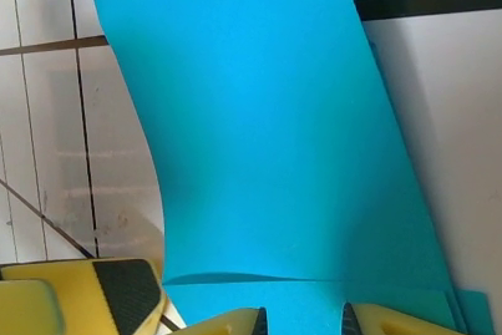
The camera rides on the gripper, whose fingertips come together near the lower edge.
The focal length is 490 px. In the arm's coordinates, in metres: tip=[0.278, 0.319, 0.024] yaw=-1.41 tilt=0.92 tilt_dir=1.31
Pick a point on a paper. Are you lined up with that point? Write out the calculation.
Paper: at (259, 120)
Spot straight below the gripper: (347, 313)
Offset right in the picture ≈ -0.024 m
Offset up in the picture ≈ 0.038 m
Picture right, in the arm's axes = (cos(yaw), sin(yaw)) = (cos(-1.41), sin(-1.41)) = (0.160, -0.987)
Picture up, in the arm's axes = (-sin(yaw), cos(yaw)) = (0.987, 0.160)
Move = offset right × picture right + offset up × picture up = -0.024 × (0.160, -0.987) + 0.038 × (0.987, 0.160) = (0.034, 0.030) m
Goal = tip + move = (0.278, 0.319) + (0.034, 0.030) = (0.312, 0.349) m
Length of the move = √(0.034² + 0.030²) = 0.045 m
Lined up (within 0.02 m)? 0.045 ≥ 0.02, so no
